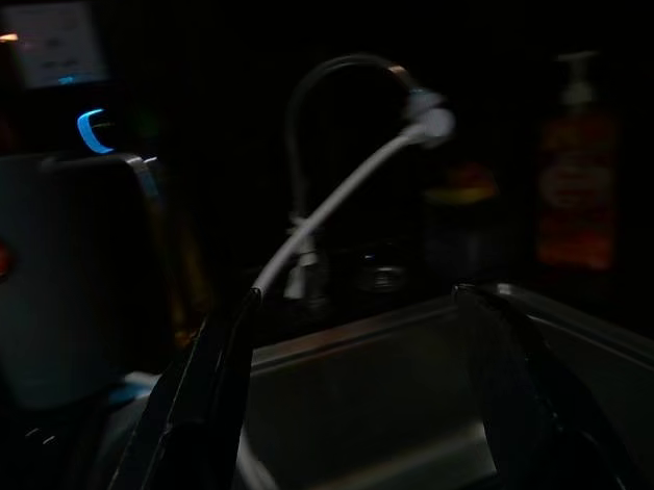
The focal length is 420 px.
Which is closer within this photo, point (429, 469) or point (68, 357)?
point (68, 357)

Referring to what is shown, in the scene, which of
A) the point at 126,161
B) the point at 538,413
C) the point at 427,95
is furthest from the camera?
the point at 427,95

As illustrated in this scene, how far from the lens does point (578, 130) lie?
0.507m

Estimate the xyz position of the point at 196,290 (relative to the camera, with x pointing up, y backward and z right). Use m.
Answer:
(-0.052, -0.490, -0.150)

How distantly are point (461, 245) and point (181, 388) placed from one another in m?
0.552

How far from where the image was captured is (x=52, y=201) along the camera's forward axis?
376mm

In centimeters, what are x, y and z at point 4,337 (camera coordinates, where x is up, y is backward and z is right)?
(-8.5, -38.7, -29.4)

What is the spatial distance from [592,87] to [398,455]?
0.515 m

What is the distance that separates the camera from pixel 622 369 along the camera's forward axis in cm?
40.4

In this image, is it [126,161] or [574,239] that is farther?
[574,239]

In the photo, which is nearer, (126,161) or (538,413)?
(538,413)

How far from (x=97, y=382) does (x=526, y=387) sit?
457 millimetres

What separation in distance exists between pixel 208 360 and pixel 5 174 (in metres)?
0.385

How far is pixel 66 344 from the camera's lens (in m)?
0.403

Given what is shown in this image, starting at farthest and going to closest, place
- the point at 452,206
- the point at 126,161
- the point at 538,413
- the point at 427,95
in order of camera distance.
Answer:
the point at 452,206
the point at 427,95
the point at 126,161
the point at 538,413

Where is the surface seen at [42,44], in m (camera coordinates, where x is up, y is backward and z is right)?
(0.218, -0.452, -0.308)

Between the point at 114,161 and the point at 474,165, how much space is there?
42.8 centimetres

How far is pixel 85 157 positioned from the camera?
36.9cm

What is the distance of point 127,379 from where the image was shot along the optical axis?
45.2cm

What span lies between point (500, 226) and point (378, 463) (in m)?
0.351

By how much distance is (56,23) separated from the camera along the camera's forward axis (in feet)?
1.481

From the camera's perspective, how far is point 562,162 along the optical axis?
1.716ft

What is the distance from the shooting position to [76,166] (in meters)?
0.371
